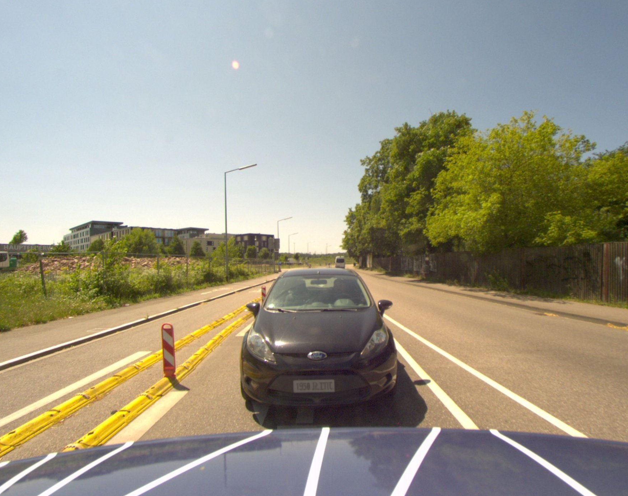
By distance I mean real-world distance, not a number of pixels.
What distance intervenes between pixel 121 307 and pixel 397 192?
18.9 metres

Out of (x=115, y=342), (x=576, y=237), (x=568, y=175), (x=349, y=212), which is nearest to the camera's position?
(x=115, y=342)

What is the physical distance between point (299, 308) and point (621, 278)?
11070 millimetres

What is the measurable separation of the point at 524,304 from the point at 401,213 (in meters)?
16.3

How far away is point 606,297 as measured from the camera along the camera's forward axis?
410 inches

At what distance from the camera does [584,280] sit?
37.2 ft

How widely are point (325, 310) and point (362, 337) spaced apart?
5.71 feet

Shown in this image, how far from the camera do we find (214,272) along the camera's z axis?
77.0 feet

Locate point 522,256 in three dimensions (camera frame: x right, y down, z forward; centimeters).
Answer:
(958, 38, 1465)

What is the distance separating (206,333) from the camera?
7670 millimetres

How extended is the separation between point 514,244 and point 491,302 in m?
5.00

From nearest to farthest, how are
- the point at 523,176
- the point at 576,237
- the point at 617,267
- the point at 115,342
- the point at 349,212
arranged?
the point at 115,342, the point at 617,267, the point at 576,237, the point at 523,176, the point at 349,212

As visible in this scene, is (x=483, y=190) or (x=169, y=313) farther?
(x=483, y=190)

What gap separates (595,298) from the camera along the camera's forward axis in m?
10.8

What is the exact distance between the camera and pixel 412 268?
29531 millimetres

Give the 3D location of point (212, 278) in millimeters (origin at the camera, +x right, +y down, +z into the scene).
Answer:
(-6802, 2129, 22410)

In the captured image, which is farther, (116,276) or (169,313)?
(116,276)

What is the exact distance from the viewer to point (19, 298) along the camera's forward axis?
12.5 m

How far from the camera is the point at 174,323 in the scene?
9.65 meters

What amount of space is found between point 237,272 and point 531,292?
22172 mm

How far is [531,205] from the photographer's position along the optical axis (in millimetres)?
13068

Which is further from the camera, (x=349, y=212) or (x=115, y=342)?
(x=349, y=212)

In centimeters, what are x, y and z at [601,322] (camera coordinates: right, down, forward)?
(750, 195, 813)
